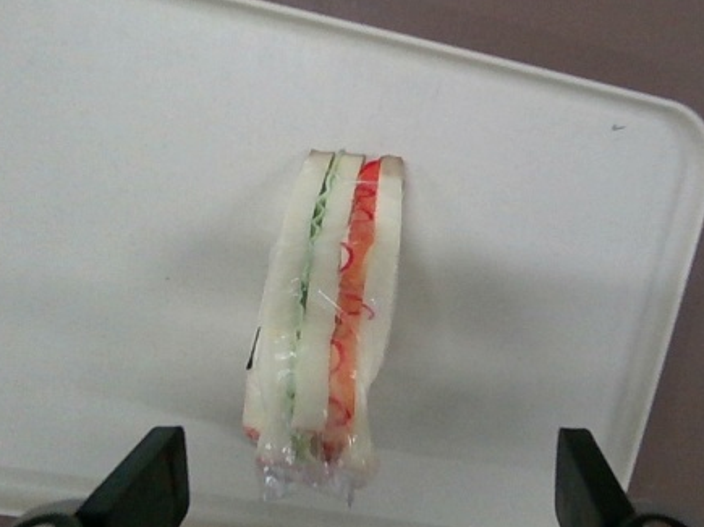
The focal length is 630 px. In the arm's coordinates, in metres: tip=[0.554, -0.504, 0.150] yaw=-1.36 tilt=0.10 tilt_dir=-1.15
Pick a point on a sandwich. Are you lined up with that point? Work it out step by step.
Sandwich: pixel (326, 327)
Where the gripper would land: (370, 347)
Offset right in the image ≈ -0.016 m
Offset up in the image ≈ 0.010 m
Image right, in the arm's axes = (cos(yaw), sin(yaw)) = (cos(-1.36), sin(-1.36)) = (0.209, -0.978)
Image up, in the arm's axes = (-sin(yaw), cos(yaw)) = (0.978, 0.209)
Move = offset right · image right + offset up · image up = -0.016 · (0.209, -0.978) + 0.010 · (0.978, 0.209) = (0.006, 0.018) m
New position = tip + move = (0.554, -0.504) + (0.006, 0.018) = (0.560, -0.486) m
Length of the move = √(0.006² + 0.018²) = 0.019 m
Lined up (within 0.02 m)? 0.019 < 0.02, so yes
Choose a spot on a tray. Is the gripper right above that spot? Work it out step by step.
Tray: pixel (63, 162)
Where the gripper would land: (370, 347)
Offset right in the image ≈ -0.135 m
Offset up in the image ≈ 0.070 m
Image right, in the arm's axes = (cos(yaw), sin(yaw)) = (cos(-1.36), sin(-1.36)) = (0.209, -0.978)
Image up, in the arm's axes = (-sin(yaw), cos(yaw)) = (0.978, 0.209)
Move = offset right · image right + offset up · image up = -0.135 · (0.209, -0.978) + 0.070 · (0.978, 0.209) = (0.040, 0.147) m
New position = tip + move = (0.554, -0.504) + (0.040, 0.147) = (0.594, -0.357) m
Length of the move = √(0.040² + 0.147²) = 0.152 m
Lined up (within 0.02 m)? 0.152 ≥ 0.02, so no
